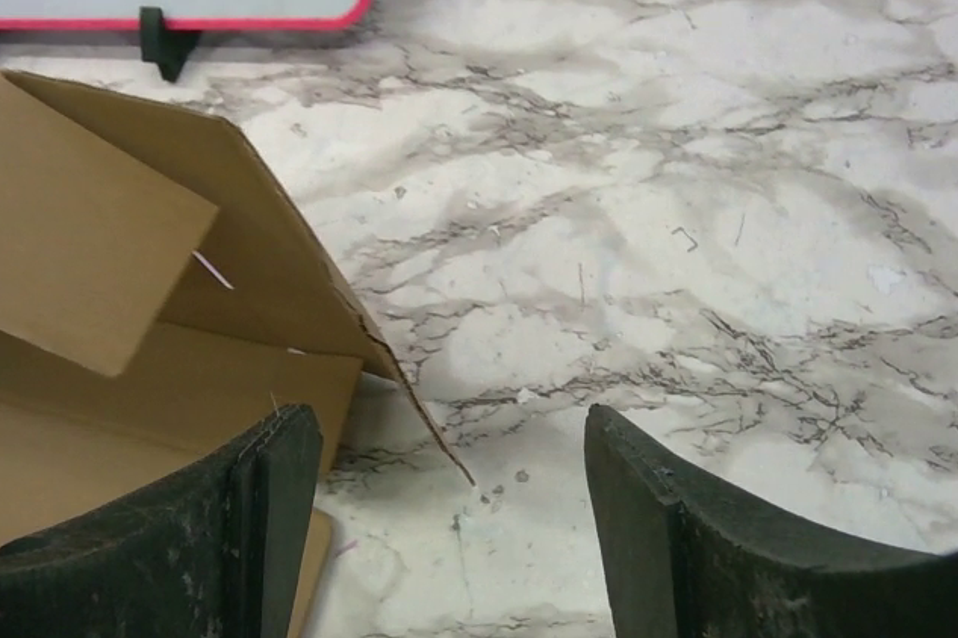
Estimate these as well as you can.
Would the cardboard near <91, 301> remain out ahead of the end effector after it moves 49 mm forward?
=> no
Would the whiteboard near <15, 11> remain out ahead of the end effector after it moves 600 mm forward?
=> no
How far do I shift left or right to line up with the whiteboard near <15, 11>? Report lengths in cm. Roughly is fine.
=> 28 cm left
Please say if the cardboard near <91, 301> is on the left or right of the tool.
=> left
